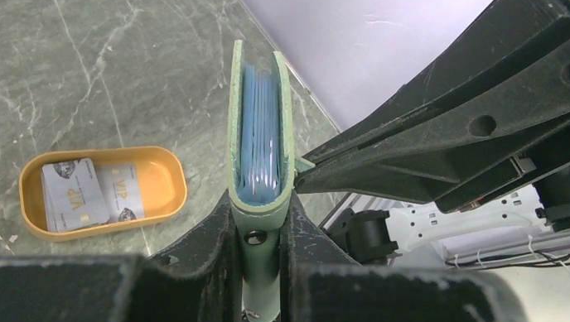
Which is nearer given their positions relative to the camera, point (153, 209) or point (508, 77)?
point (508, 77)

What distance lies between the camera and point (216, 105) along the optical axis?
0.645m

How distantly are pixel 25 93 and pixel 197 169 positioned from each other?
0.833 feet

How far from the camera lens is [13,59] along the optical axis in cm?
47.8

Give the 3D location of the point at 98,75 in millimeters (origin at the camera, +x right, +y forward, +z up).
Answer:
(-286, 538, 131)

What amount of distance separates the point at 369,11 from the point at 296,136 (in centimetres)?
28.8

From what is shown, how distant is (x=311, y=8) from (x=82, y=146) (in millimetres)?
541

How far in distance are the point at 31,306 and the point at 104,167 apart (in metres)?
0.509

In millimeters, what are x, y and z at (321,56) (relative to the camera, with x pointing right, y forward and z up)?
(82, 813, 239)

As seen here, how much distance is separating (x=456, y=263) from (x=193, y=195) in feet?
2.053

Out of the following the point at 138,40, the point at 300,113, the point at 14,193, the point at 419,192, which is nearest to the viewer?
the point at 419,192

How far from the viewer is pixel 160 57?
0.616m

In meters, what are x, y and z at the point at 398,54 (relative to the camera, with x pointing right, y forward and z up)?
(0.228, 0.709, 0.214)

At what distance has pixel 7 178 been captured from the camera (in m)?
0.421

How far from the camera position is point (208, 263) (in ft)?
0.229

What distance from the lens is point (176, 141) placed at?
568 millimetres

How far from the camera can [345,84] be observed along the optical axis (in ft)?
2.656

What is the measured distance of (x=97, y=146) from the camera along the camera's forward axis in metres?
0.495

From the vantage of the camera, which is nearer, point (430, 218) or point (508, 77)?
point (508, 77)

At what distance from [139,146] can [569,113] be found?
1.687 feet

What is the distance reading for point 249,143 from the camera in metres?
0.105

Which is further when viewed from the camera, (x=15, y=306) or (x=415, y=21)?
(x=415, y=21)

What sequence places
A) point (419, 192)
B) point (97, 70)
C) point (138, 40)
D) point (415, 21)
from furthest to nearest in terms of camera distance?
point (415, 21)
point (138, 40)
point (97, 70)
point (419, 192)
